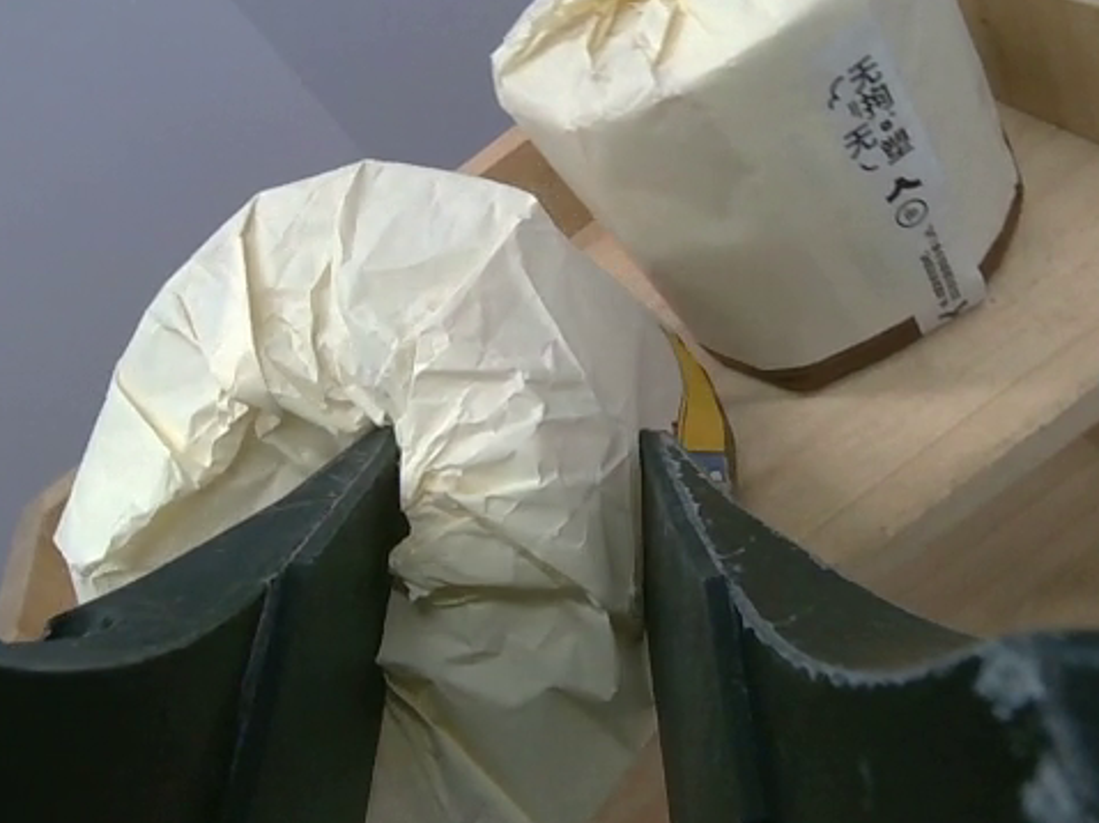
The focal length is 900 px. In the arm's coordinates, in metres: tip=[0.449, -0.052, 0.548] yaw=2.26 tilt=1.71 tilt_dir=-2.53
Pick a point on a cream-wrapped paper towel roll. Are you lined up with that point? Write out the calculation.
Cream-wrapped paper towel roll: at (746, 74)
Going straight down, the gripper lands at: (523, 442)
Error right in the image ~ 0.054 m
Error up in the image ~ 0.072 m
Image right, in the arm's axes = (cos(yaw), sin(yaw)) = (cos(2.26), sin(2.26)) = (-0.636, 0.772)
Image up, in the arm's axes = (-sin(yaw), cos(yaw)) = (-0.772, -0.636)
Move = error right * image right + error up * image up = 0.054 * (-0.636, 0.772) + 0.072 * (-0.772, -0.636) = (-0.090, -0.004) m
Goal = tip + move = (0.449, -0.052) + (-0.090, -0.004) = (0.359, -0.056) m
Distance to move = sqrt((-0.090)**2 + (-0.004)**2) = 0.090 m
Lined up (within 0.02 m)? 0.090 >= 0.02, so no
